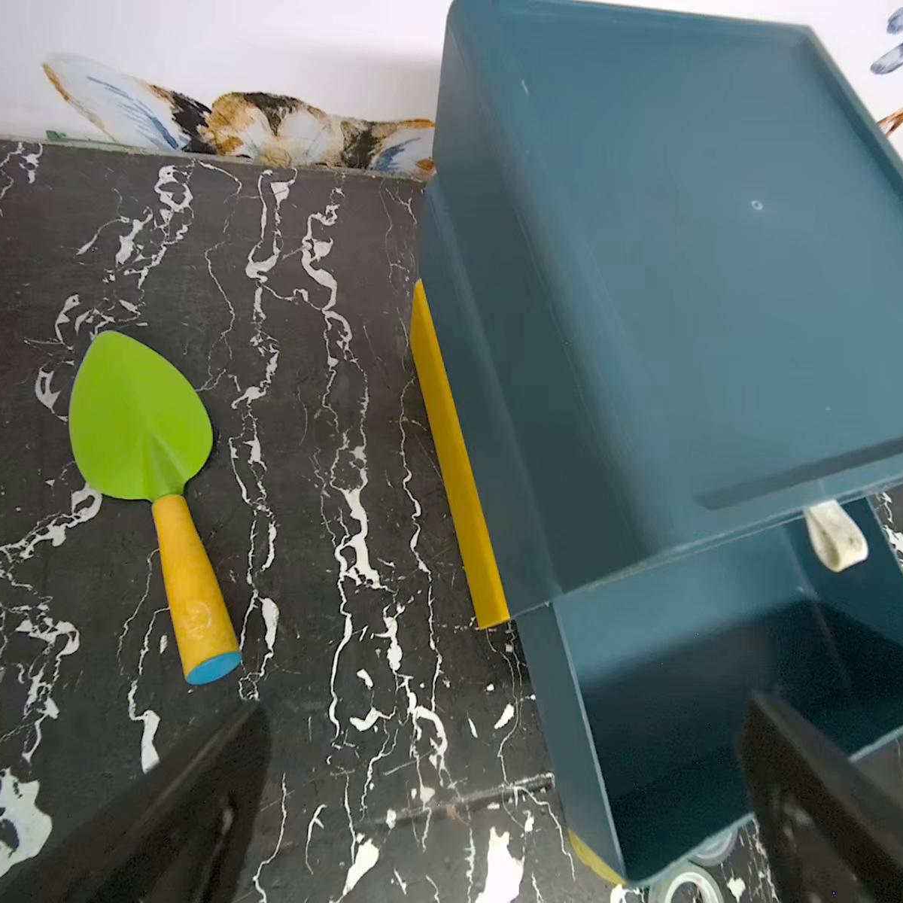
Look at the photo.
Give the lateral move that would center the gripper on the green plastic trowel at (x=141, y=430).
Answer: 22.4 centimetres left
How much approach distance remains between the fingertips and the green plastic trowel at (x=141, y=430)?
Answer: About 21.6 centimetres
